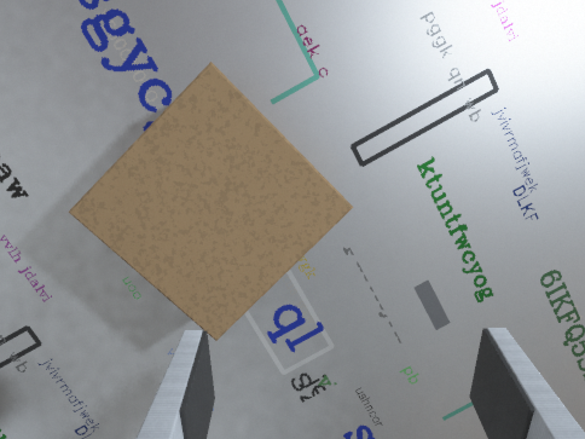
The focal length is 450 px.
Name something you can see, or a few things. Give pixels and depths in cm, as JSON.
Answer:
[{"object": "box", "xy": [212, 203], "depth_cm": 16.5}]

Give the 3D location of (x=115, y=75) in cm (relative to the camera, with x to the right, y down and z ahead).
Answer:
(-7.8, -6.3, 19.8)

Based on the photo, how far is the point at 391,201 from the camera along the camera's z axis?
217 millimetres

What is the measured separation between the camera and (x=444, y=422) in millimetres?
242

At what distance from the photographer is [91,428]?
0.230m

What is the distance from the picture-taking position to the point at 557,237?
0.226 meters

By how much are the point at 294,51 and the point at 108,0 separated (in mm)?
82

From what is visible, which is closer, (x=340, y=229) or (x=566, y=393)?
(x=340, y=229)

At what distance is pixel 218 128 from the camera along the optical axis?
16.0 centimetres

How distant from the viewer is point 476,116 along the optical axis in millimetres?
212

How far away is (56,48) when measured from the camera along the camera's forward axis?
194mm

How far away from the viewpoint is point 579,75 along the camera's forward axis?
0.211m

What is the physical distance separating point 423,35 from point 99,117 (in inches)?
5.90

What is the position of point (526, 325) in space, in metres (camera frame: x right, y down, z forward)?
(0.122, 0.055, 0.234)

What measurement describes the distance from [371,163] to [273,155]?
0.067m

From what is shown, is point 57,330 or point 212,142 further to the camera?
point 57,330

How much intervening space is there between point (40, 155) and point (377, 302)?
0.172 metres
